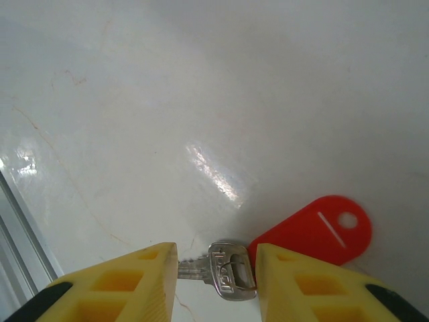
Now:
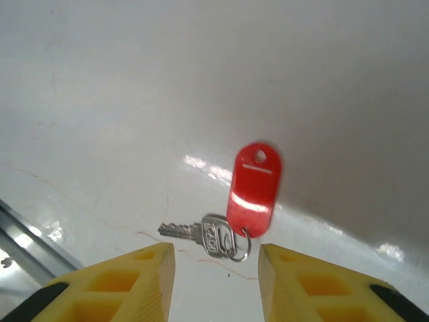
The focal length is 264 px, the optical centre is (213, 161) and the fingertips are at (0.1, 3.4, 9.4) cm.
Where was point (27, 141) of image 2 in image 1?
[42, 85]
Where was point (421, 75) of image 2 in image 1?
out of view
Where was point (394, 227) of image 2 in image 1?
out of view
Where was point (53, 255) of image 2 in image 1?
[23, 224]
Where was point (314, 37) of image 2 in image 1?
out of view
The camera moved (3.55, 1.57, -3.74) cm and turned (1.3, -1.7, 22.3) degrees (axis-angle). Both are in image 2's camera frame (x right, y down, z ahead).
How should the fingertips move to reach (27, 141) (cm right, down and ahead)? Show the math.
Match in image 1: (42, 85)
Lens distortion: small
With the camera's turn undone = (42, 85) rotated by (-1.3, 1.7, -22.3) degrees = (39, 160)
Shift in y = 160 - 141 = 19 px
Pixels from centre = 160 - 161 = -1 px
Depth = (focal length * move down - pixels from centre * move ahead) / shift = (264 * 1.57 - (-1) * (-3.74)) / 19 = (414.48 - 3.74) / 19 = 410.74 / 19 = 21.6 cm
Right of the camera ~ -15.4 cm
Down from the camera ~ -1.6 cm
Offset = (right, down, depth) - fingertips = (-15.4, -1.6, 21.6) - (0.1, 3.4, 9.4) = (-15.5, -5.0, 12.2) cm
Between the fingers? no
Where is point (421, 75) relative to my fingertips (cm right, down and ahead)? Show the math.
Match in image 1: out of view, so can't triangulate
Depth ~ 8.9 cm
Right of the camera = (x - centre x) * depth / focal length = (421 - 213) * 8.9 / 264 = 7.0 cm
Down from the camera = (y - centre y) * depth / focal length = (75 - 161) * 8.9 / 264 = -2.9 cm
Offset = (right, down, depth) - fingertips = (7.0, -2.9, 8.9) - (0.1, 3.4, 9.4) = (6.9, -6.3, -0.5) cm
Between the fingers? no
